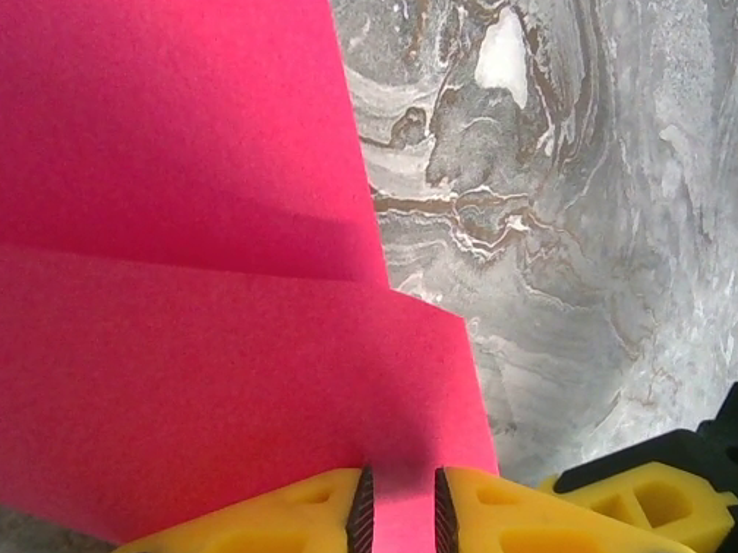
**What's the depth of the point at column 420, row 540 in this frame?**
0.104 meters

**Which of these is closer to the viewer: the point at column 548, row 247 or the point at column 210, row 87?**
the point at column 210, row 87

**Now find how far the point at column 54, row 512 is from the point at column 548, row 247.**
0.123 meters

**How far does the camera sit from the point at column 276, row 163?**
0.071 meters

**How far does the point at column 293, row 419 lie from the point of view of this shot?**
0.076 meters

**How much distance separates the camera from the point at column 54, row 512?**
0.066 meters

**Range to the point at column 129, row 455?**
0.065 meters

